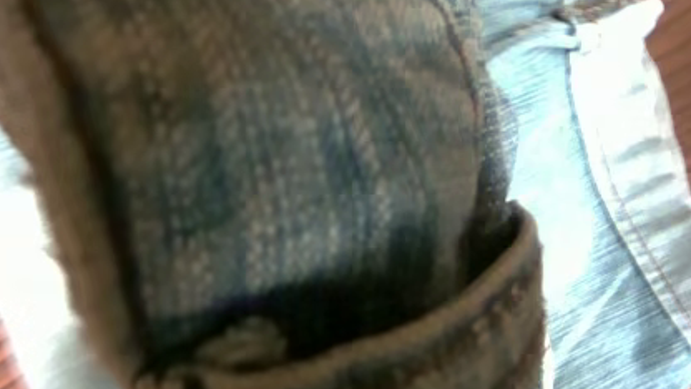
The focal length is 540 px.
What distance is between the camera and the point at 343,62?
8.8cm

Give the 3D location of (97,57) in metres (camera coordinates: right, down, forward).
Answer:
(-0.033, -0.018, 0.072)

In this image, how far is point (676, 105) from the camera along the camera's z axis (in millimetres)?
247

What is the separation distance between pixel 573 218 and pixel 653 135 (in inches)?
2.15

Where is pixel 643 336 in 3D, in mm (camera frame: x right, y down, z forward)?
(140, 67, 251)

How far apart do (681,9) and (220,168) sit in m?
0.252

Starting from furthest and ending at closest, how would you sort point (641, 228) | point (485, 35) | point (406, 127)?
point (641, 228)
point (485, 35)
point (406, 127)

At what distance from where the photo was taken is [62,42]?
7.0 centimetres

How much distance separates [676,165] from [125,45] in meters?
0.256

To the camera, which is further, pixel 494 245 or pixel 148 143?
pixel 494 245

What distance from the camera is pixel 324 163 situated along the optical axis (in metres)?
0.087

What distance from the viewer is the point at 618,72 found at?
0.238 meters

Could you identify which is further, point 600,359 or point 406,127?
point 600,359

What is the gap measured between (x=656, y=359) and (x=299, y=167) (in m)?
0.241

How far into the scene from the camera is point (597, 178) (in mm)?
243

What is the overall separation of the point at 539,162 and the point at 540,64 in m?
0.043

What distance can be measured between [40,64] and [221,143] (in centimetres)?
2.5

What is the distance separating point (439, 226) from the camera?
0.098m

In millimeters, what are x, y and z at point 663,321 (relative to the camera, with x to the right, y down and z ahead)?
(149, 60, 251)

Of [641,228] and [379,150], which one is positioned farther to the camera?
[641,228]

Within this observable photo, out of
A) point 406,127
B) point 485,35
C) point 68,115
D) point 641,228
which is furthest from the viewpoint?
point 641,228

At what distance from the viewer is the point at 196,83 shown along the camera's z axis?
7.8 centimetres

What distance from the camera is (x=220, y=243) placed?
82mm
